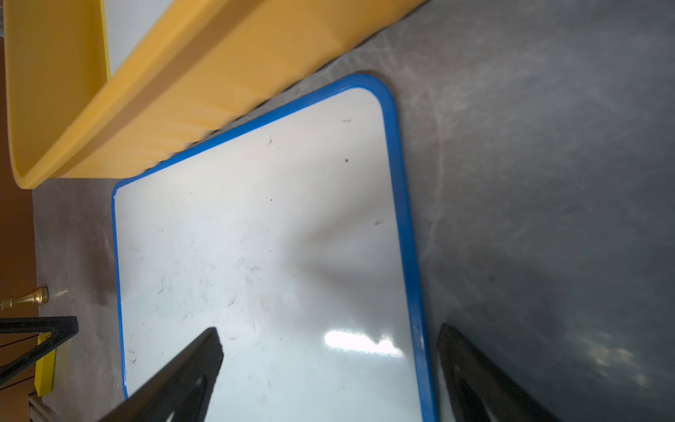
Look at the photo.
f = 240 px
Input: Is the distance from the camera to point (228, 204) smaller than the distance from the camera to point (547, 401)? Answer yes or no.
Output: no
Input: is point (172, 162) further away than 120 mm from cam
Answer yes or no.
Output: yes
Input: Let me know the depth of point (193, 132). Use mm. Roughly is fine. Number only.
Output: 136
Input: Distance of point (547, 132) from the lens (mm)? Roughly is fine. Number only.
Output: 80
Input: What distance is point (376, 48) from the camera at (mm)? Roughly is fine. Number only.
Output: 108
